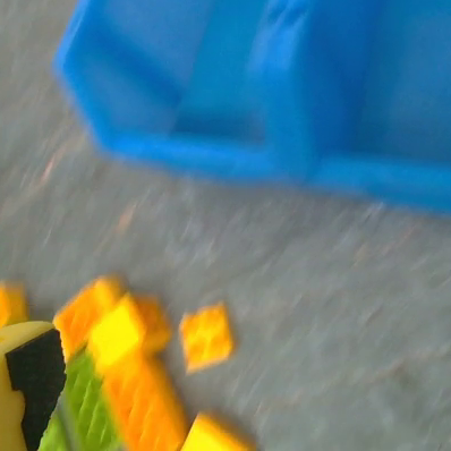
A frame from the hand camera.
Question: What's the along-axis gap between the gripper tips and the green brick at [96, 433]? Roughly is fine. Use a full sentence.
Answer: The approach-axis offset between the TCP and the green brick at [96, 433] is 11 cm.

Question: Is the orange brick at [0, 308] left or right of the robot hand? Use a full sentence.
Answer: Aligning the TCP with the orange brick at [0, 308] requires a shift to the left.

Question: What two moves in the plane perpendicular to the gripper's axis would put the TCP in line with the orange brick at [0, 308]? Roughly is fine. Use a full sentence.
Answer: To line the gripper up with the orange brick at [0, 308] in its own frame, it should move 22 cm left and 17 cm down.

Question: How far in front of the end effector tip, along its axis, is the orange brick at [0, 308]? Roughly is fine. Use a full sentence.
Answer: The orange brick at [0, 308] lies ahead of the gripper tips, along the gripper axis, by 20 cm.

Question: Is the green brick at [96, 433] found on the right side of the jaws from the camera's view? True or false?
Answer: false

